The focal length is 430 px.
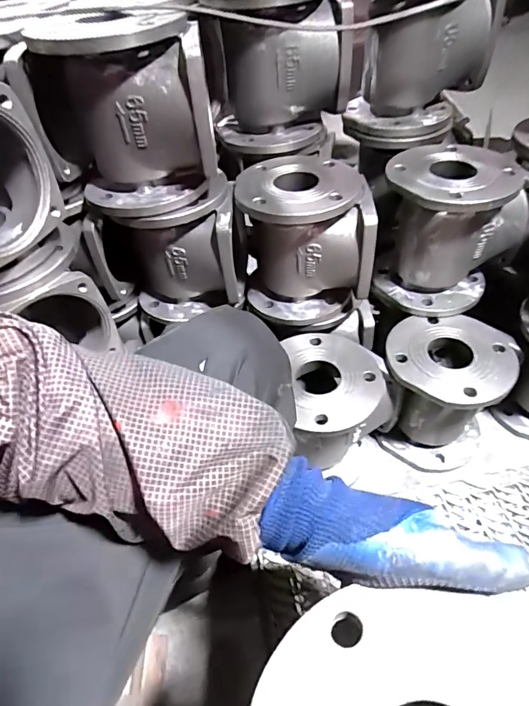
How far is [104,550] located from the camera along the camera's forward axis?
28.5cm

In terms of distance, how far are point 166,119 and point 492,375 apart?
536mm

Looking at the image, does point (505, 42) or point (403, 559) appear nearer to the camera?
point (403, 559)

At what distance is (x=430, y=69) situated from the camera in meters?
0.624

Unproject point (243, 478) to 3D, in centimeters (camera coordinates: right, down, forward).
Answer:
(-1.2, 7.3, 25.0)

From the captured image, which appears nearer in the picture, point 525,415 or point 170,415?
point 170,415

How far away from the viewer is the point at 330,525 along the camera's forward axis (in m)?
0.241

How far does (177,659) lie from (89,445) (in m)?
0.483

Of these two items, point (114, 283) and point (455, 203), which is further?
point (114, 283)

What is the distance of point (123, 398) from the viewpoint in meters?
0.262

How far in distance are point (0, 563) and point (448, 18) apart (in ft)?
2.550

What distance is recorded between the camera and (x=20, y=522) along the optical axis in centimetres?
28.8

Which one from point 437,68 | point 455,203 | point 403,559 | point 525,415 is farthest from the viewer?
point 525,415

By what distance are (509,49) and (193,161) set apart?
3.977 feet

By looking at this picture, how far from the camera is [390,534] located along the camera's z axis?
9.21 inches

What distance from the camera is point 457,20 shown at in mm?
579

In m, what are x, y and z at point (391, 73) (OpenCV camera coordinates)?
(0.186, -0.409, 0.629)

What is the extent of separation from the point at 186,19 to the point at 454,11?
36.2 cm

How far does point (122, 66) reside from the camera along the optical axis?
0.459 meters

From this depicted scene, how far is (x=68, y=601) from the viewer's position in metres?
0.278

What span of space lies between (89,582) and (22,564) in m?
0.043

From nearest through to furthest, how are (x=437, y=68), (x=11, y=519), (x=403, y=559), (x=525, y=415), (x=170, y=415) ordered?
(x=403, y=559)
(x=170, y=415)
(x=11, y=519)
(x=437, y=68)
(x=525, y=415)

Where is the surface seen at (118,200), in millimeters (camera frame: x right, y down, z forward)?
(-194, -204, 574)
